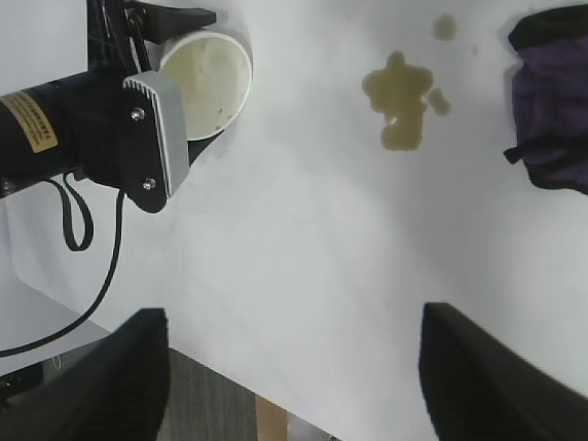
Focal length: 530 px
Find the cup and give the pixel. x=210, y=77
Guess how far the point at x=302, y=277 is from the lens. No need to be exact. Say it as you would aloud. Four hundred eighteen millimetres.
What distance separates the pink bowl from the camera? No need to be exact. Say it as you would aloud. No pink bowl visible.
